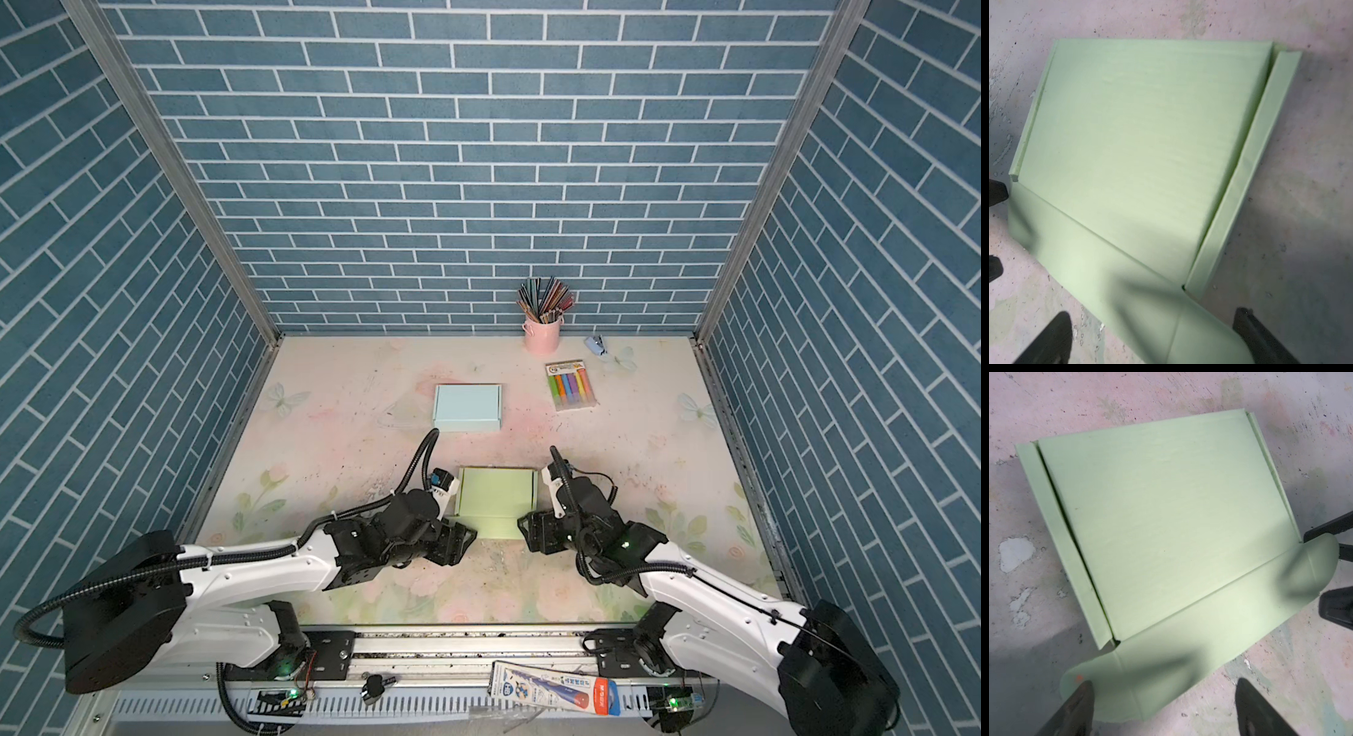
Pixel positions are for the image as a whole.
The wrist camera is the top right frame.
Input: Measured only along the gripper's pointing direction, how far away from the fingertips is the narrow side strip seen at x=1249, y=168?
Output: about 25 millimeters
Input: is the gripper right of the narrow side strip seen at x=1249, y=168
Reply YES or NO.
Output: NO
